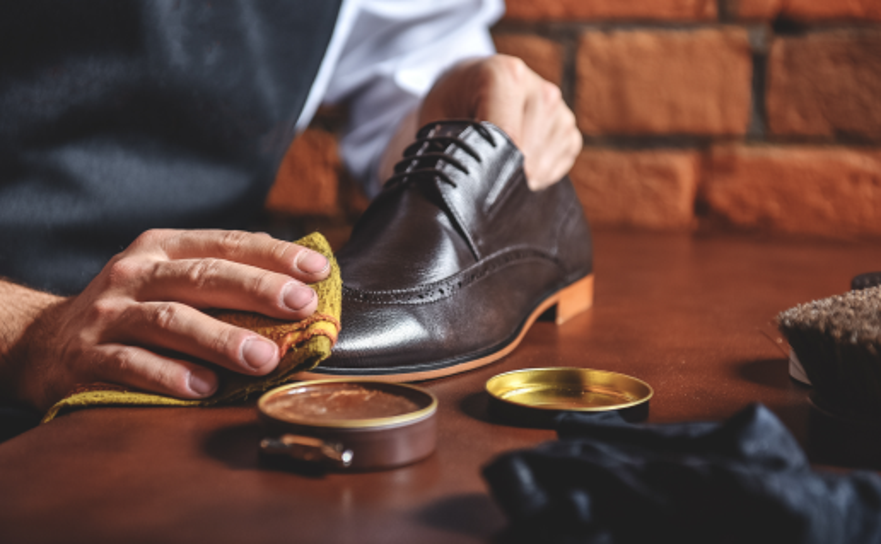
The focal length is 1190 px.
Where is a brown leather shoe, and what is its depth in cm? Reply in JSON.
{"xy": [458, 258], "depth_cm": 69.4}
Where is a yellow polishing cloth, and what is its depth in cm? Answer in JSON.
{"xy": [234, 384], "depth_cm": 59.3}
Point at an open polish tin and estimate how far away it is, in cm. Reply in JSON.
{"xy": [349, 423], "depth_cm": 50.0}
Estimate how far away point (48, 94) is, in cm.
77.1
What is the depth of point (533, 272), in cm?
77.2
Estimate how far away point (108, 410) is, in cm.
58.8
